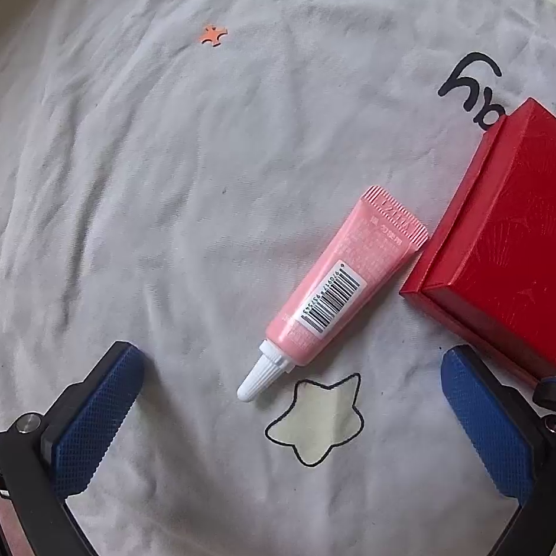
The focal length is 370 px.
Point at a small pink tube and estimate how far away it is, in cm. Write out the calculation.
Position in the image: (376, 240)
Edges: (236, 393), (404, 207)
Span in pixels = sqrt((404 - 236)^2 + (393 - 207)^2) = 251 px
Real span: about 7.7 cm
Depth = focal length * real span / span in pixels = 370 * 7.7 / 251 = 11.4 cm
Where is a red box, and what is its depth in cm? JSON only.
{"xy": [533, 258], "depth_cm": 7.8}
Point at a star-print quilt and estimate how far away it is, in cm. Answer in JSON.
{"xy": [123, 136], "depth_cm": 11.9}
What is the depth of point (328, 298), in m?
0.101
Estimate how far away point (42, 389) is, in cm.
10.7
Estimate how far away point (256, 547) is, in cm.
9.8
